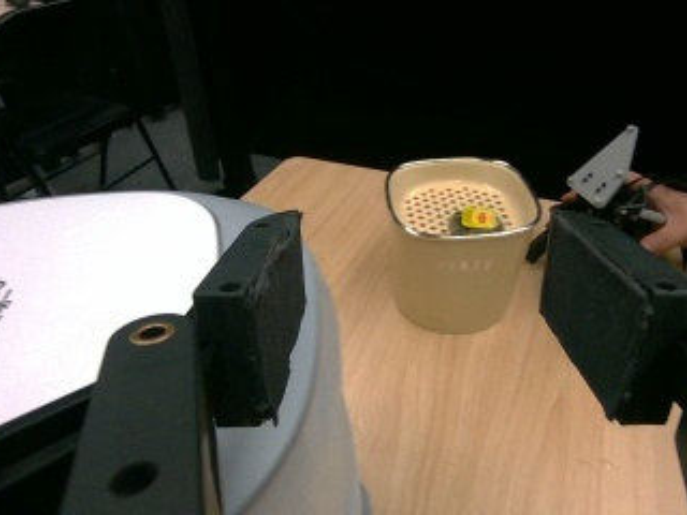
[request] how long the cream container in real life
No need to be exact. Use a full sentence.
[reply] The maximum extent of the cream container is roughly 0.19 meters.
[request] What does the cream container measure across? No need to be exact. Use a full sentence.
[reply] To grasp the cream container, the gripper must open about 0.12 meters.
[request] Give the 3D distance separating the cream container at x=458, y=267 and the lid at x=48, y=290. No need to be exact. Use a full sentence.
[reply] The real-world distance between the cream container and the lid is approximately 0.31 meters.
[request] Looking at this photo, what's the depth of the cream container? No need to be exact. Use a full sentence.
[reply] In camera coordinates, the cream container has a depth of 0.42 meters.
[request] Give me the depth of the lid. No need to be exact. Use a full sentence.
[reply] From the lens, the lid is about 0.17 meters away.
